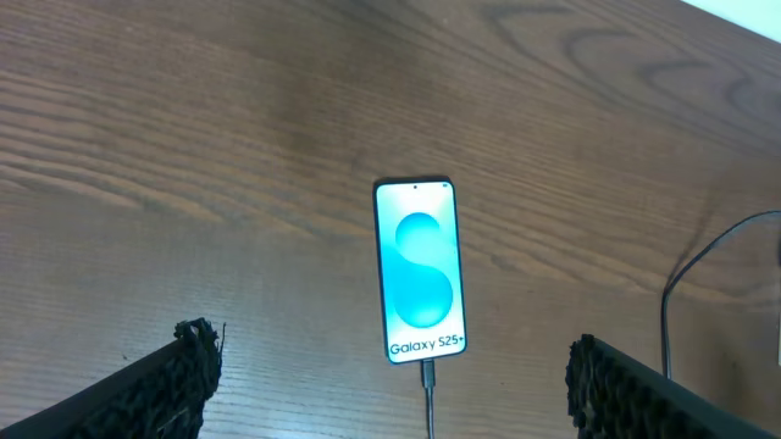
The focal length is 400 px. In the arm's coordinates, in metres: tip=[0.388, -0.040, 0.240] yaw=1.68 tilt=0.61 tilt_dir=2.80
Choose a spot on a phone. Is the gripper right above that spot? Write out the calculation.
Phone: pixel (416, 221)
Where the gripper would land: (303, 284)
Offset right in the image ≈ 0.096 m
Offset up in the image ≈ 0.057 m
Image right, in the arm's axes = (cos(yaw), sin(yaw)) = (cos(1.68), sin(1.68)) = (-0.109, 0.994)
Image up, in the arm's axes = (-sin(yaw), cos(yaw)) = (-0.994, -0.109)
Move = offset right · image right + offset up · image up = 0.096 · (-0.109, 0.994) + 0.057 · (-0.994, -0.109) = (-0.067, 0.089) m
Goal = tip + move = (0.388, -0.040) + (-0.067, 0.089) = (0.321, 0.049) m
Distance to move = √((-0.067)² + 0.089²) = 0.111 m
Lined up (within 0.02 m)? 0.111 ≥ 0.02, so no
